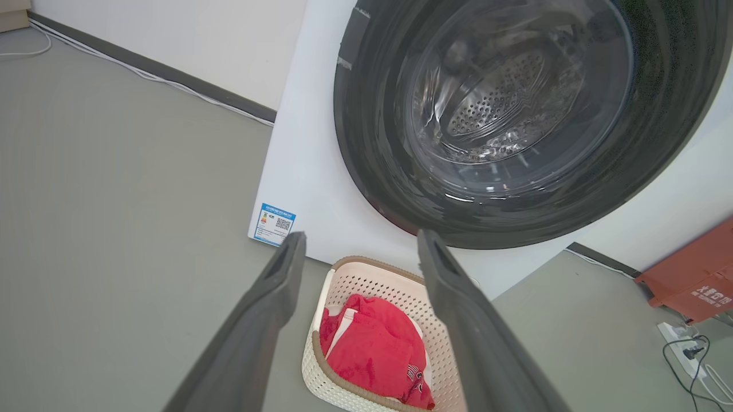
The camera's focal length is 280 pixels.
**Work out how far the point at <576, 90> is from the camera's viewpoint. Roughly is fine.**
15 inches

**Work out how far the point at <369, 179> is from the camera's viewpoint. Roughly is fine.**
18 inches

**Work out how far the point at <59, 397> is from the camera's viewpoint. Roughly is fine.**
13 inches

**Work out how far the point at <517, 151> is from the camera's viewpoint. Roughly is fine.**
18 inches

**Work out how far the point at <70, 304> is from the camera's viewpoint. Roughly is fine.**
16 inches

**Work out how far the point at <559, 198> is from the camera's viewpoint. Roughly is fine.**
17 inches

